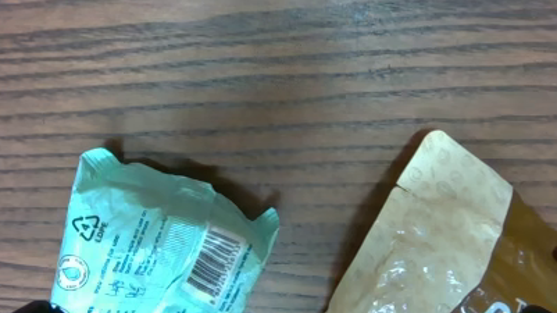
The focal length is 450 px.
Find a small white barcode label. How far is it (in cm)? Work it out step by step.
Pixel: (222, 245)
Endpoints: (199, 297), (228, 232)
Span in pixels = √((228 − 199)² + (297 − 232)²) = 71 px
Actual span ≈ 2.8 cm
Depth = focal length × actual span / span in pixels = 450 × 2.8 / 71 = 17.7 cm
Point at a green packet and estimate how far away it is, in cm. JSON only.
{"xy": [164, 248], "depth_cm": 16.6}
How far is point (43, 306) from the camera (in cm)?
8.9
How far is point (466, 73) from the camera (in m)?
0.176
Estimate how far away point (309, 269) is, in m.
0.194
